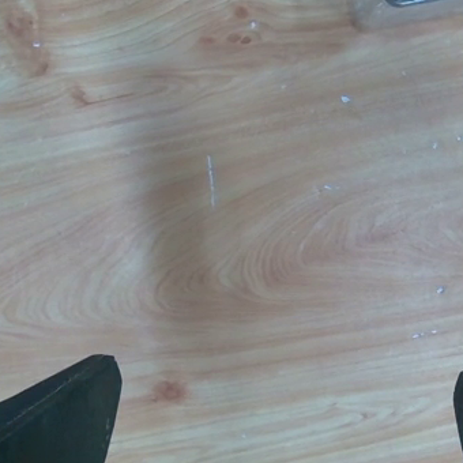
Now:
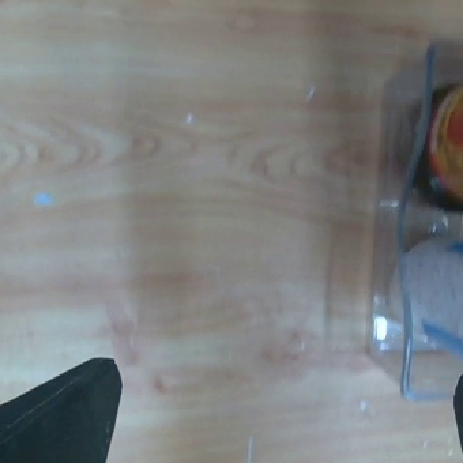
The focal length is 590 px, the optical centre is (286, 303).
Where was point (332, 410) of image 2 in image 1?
[307, 109]
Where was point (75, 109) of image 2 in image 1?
out of view
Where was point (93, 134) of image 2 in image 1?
out of view
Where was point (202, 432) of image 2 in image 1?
[147, 154]
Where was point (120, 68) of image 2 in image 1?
out of view
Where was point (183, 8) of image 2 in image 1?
out of view
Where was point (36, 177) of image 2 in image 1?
out of view
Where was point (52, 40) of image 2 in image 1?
out of view
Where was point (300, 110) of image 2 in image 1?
out of view
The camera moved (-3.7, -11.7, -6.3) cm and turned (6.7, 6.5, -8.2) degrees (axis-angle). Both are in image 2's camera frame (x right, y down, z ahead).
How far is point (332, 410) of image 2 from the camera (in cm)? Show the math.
In image 1: (307, 109)
Lens distortion: small
With the camera's turn undone = (307, 109) rotated by (-6.7, -6.5, 8.2) degrees = (262, 183)
Parallax in y = 183 − 410 = -227 px
Pixels from centre = 183 − 303 = -120 px
Depth = (focal length × move down − pixels from centre × move ahead) / parallax = (590 × (-11.7) − (-120) × (-6.3)) / (-227) = (-6903 − 756) / (-227) = -7659 / (-227) = 33.7 cm
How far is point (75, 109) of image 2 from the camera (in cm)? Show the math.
In image 1: out of view, so can't triangulate
Estimated depth ≈ 28.8 cm
